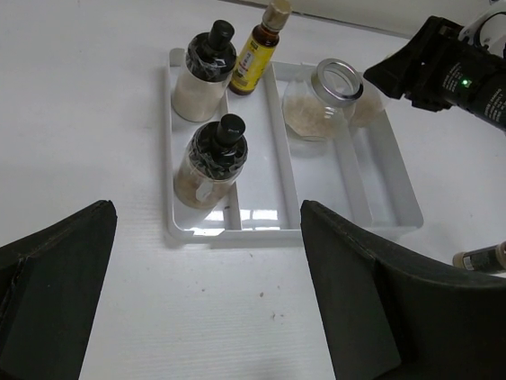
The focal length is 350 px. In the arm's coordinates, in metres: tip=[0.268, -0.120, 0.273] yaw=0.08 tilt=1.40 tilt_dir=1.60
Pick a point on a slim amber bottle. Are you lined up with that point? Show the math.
Slim amber bottle: pixel (261, 44)
Going straight down, the gripper lands at: (145, 299)
Offset right in the picture ≈ 0.105 m
Offset up in the picture ≈ 0.294 m
Picture right, in the arm's axes = (cos(yaw), sin(yaw)) = (cos(0.08), sin(0.08)) = (0.997, 0.080)
Picture up, in the arm's axes = (-sin(yaw), cos(yaw)) = (-0.080, 0.997)
Move = offset right × picture right + offset up × picture up = 0.105 × (0.997, 0.080) + 0.294 × (-0.080, 0.997) = (0.081, 0.302) m
Target = tip + move = (0.268, -0.120) + (0.081, 0.302) = (0.349, 0.182) m
Distance to move = √(0.081² + 0.302²) = 0.313 m
Lined up (within 0.02 m)? 0.313 ≥ 0.02, so no
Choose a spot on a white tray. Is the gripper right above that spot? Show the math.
White tray: pixel (359, 179)
Going straight down, the gripper lands at: (145, 299)
Offset right in the picture ≈ 0.271 m
Offset up in the picture ≈ 0.161 m
Picture right, in the arm's axes = (cos(yaw), sin(yaw)) = (cos(0.08), sin(0.08)) = (0.997, 0.080)
Picture up, in the arm's axes = (-sin(yaw), cos(yaw)) = (-0.080, 0.997)
Move = offset right × picture right + offset up × picture up = 0.271 × (0.997, 0.080) + 0.161 × (-0.080, 0.997) = (0.257, 0.182) m
Target = tip + move = (0.268, -0.120) + (0.257, 0.182) = (0.525, 0.062) m
Distance to move = √(0.257² + 0.182²) = 0.315 m
Lined up (within 0.02 m)? 0.315 ≥ 0.02, so no
